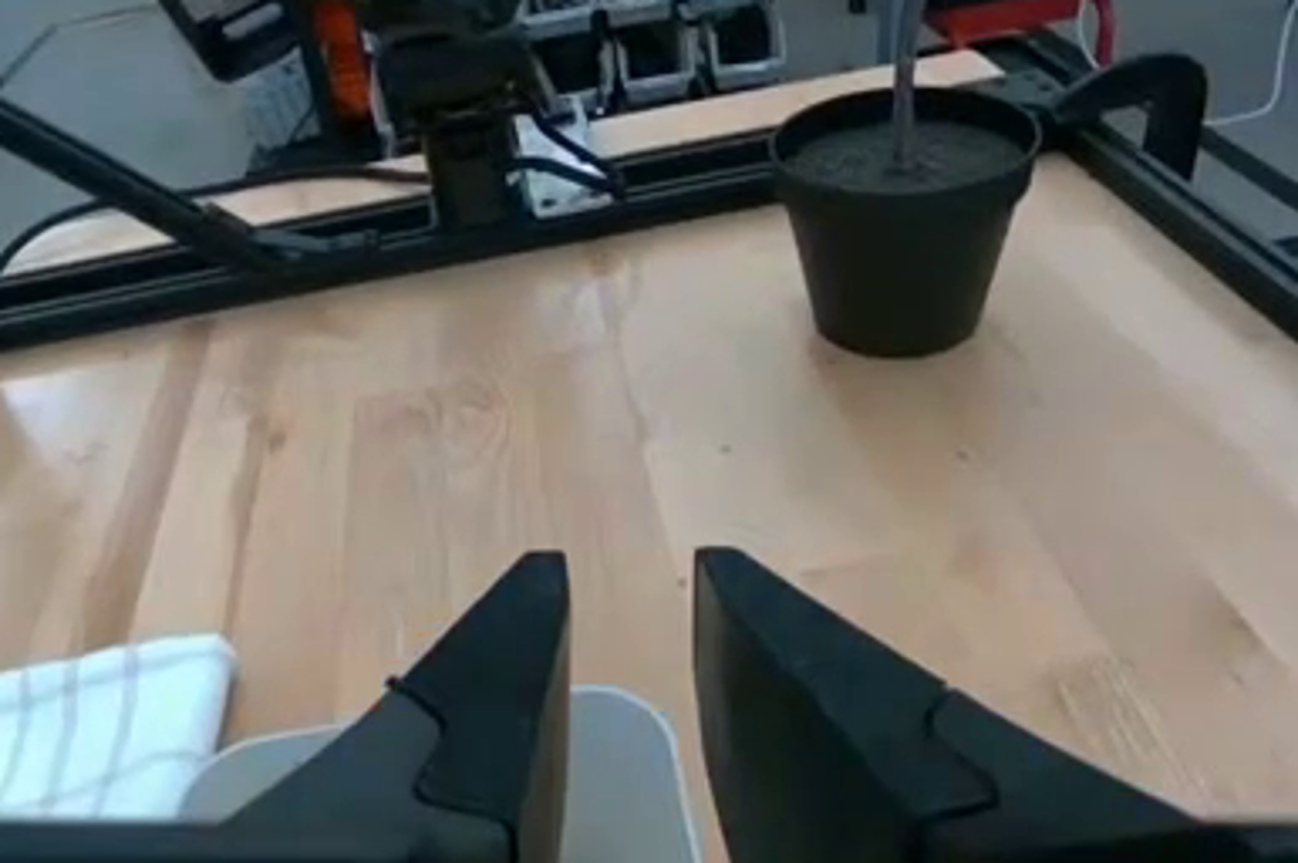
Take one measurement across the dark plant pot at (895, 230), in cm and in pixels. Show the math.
True span ≈ 9.6 cm
Edge pixels: (790, 222), (1009, 222)
Apparent span = 1009 − 790 = 219 px
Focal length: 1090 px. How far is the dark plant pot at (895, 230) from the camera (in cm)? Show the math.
Depth = focal length × true span ÷ apparent span = 1090 × 9.6 ÷ 219 = 47.8 cm
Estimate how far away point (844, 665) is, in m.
0.076
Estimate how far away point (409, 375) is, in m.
0.600
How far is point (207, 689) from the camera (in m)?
0.413
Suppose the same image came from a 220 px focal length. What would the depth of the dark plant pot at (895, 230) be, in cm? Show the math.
Depth = focal length × true span ÷ apparent span = 220 × 9.6 ÷ 219 = 9.6 cm
